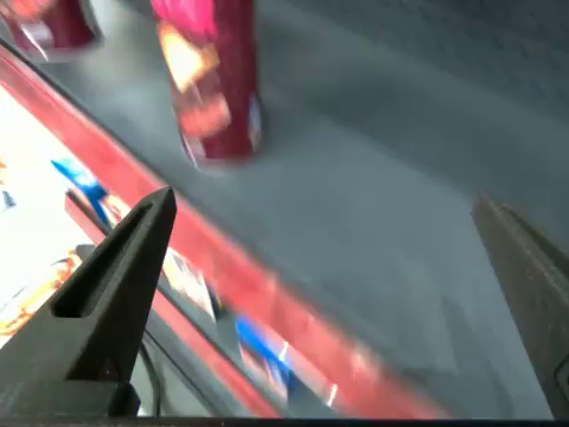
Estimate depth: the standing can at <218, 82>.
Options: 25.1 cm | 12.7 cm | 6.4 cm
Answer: 25.1 cm
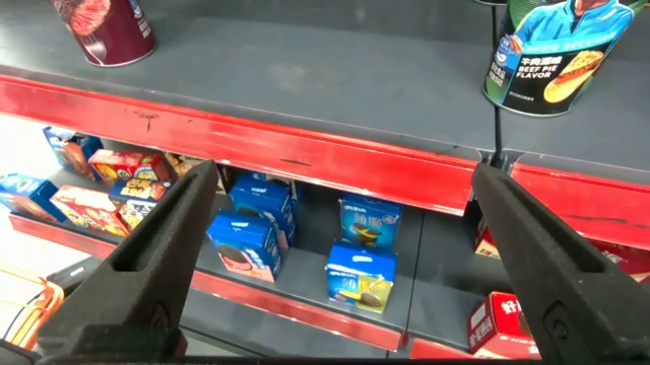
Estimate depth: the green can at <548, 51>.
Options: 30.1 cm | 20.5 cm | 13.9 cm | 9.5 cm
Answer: 20.5 cm
